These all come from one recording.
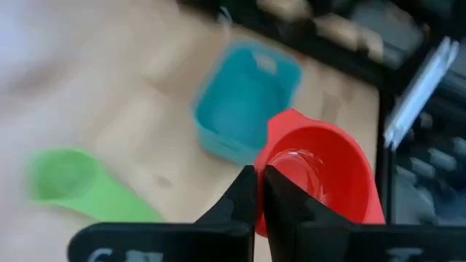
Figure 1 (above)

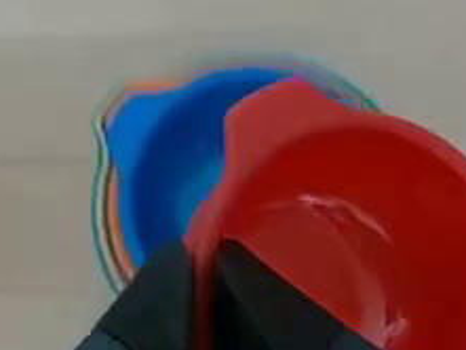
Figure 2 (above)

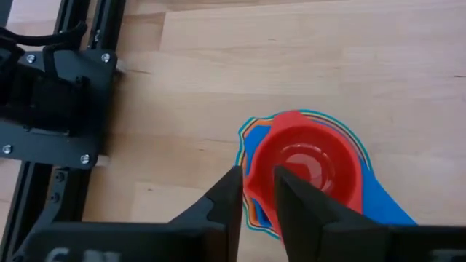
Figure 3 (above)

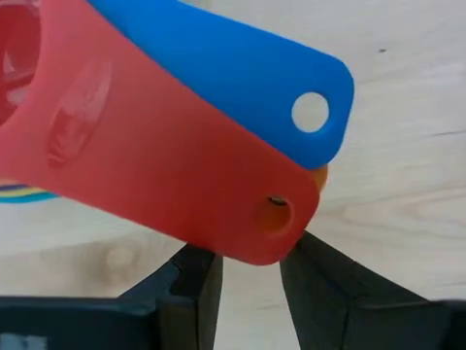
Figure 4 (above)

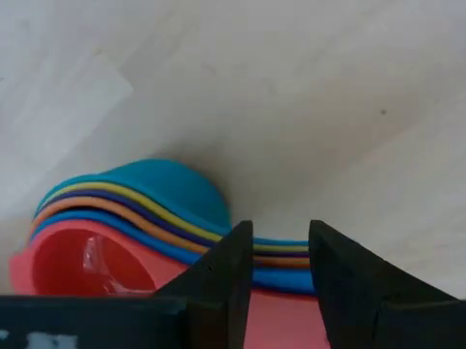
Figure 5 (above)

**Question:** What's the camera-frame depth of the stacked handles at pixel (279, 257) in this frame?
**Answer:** 106 millimeters

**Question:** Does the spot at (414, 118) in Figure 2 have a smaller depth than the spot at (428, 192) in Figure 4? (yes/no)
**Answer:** no

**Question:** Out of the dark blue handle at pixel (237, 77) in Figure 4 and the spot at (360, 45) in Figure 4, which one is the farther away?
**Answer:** the spot at (360, 45) in Figure 4

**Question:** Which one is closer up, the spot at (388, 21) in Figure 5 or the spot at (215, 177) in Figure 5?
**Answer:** the spot at (388, 21) in Figure 5

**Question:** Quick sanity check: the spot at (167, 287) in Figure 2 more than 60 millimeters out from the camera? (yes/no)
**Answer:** yes

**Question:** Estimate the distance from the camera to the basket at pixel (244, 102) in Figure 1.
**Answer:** 341 millimeters

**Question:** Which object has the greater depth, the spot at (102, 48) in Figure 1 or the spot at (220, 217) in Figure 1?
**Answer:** the spot at (102, 48) in Figure 1

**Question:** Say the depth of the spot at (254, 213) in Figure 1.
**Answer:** 65 millimeters

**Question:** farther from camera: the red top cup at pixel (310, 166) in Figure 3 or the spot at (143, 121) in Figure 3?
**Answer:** the spot at (143, 121) in Figure 3

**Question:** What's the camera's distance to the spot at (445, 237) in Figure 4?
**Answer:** 138 millimeters

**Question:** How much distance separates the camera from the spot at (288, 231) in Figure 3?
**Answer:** 82 millimeters

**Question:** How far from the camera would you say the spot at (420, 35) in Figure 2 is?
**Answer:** 250 millimeters

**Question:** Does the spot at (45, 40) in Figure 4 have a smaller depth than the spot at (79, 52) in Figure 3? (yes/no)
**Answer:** yes

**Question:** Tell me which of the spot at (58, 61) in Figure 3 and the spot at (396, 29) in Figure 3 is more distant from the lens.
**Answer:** the spot at (58, 61) in Figure 3

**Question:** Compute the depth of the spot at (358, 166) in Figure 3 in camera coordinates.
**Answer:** 126 millimeters

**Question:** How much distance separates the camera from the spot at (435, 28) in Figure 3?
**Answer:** 194 millimeters

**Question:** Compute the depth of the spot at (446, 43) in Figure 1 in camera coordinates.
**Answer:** 325 millimeters

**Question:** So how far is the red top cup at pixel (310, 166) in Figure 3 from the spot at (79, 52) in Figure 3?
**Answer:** 264 millimeters

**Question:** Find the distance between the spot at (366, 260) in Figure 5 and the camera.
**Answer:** 72 millimeters

